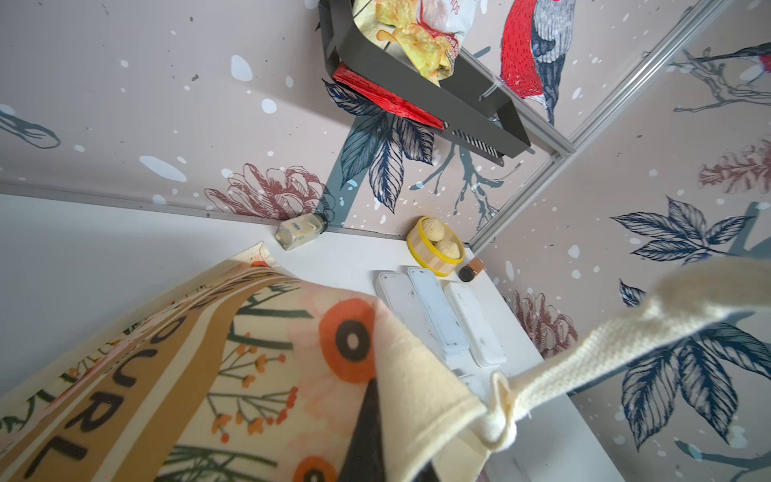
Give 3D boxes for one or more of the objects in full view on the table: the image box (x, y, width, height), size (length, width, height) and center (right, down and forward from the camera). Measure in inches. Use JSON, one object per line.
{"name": "small glass bottle", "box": [275, 213, 53, 38], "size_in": [3.8, 1.9, 1.7], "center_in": [-6.7, -0.6, 21.9]}

